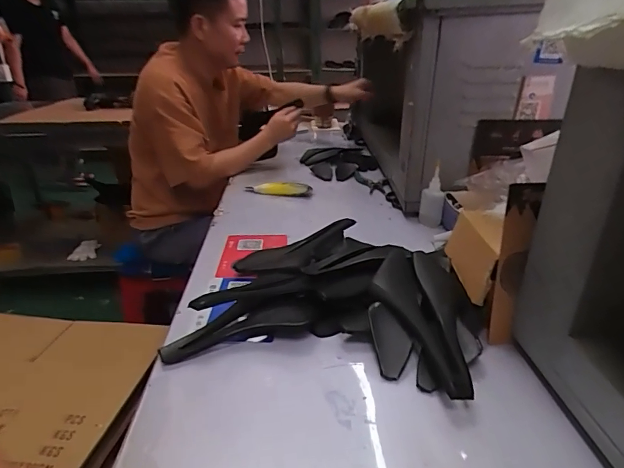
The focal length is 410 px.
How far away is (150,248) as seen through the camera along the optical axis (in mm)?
1317

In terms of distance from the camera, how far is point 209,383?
496 mm

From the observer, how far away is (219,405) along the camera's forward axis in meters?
0.466

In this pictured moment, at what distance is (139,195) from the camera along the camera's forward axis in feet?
4.169

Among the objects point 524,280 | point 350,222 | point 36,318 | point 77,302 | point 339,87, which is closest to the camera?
point 524,280

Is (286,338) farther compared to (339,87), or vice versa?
(339,87)

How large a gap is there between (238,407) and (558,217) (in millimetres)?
408

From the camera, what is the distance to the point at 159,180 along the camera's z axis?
1.206 meters

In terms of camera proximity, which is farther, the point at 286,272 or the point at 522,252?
the point at 286,272

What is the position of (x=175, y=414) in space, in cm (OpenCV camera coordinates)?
(-15.0, 19.8, 45.2)

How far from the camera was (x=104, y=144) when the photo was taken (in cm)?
191.5

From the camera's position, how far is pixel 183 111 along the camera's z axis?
43.38 inches

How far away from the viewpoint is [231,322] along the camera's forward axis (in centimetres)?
54.9

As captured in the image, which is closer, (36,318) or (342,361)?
(342,361)

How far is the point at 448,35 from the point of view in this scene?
29.04 inches

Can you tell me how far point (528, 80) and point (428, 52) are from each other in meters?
0.203

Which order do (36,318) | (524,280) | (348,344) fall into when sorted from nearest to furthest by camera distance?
(524,280)
(348,344)
(36,318)

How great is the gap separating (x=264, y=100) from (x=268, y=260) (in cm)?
92.5

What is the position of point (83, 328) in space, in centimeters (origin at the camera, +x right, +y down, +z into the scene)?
(-60.6, 25.1, 109.2)

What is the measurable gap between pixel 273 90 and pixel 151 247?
2.223 ft

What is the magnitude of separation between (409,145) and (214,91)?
69.0 cm

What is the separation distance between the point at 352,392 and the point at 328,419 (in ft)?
0.148

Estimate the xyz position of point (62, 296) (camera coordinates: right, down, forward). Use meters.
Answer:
(-1.224, 0.304, 2.018)
